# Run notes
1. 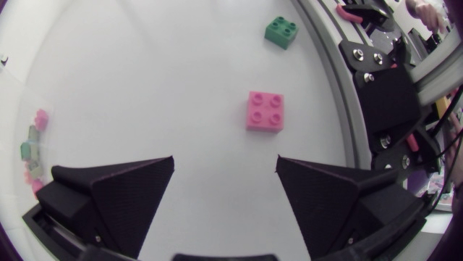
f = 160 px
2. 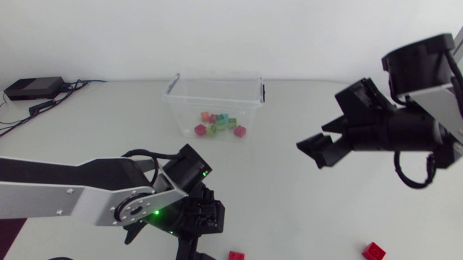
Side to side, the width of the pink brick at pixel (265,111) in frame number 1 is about 32 mm.
